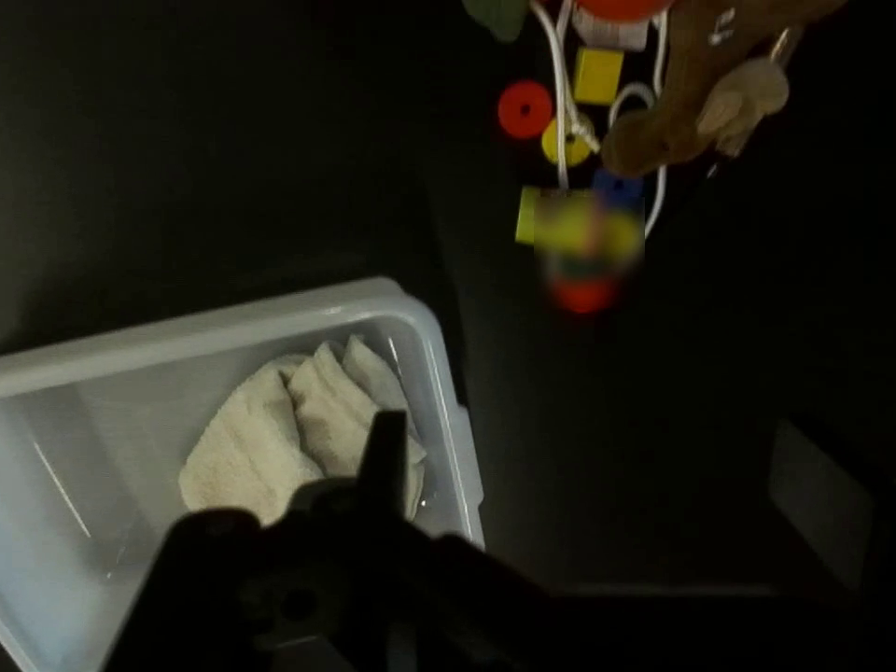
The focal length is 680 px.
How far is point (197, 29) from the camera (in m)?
0.41
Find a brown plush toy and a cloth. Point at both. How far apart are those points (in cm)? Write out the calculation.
Brown plush toy: at (719, 29), depth ~ 40.9 cm
Cloth: at (284, 437), depth ~ 46.3 cm
Gap in the image plane ~ 37.2 cm
Depth gap = 46.3 - 40.9 = 5.4 cm
Total distance = sqrt(gap in the image plane**2 + depth gap**2) = sqrt(37.2**2 + 5.4**2) = 37.6 cm
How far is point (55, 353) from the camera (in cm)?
45.1
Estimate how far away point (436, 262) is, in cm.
50.7
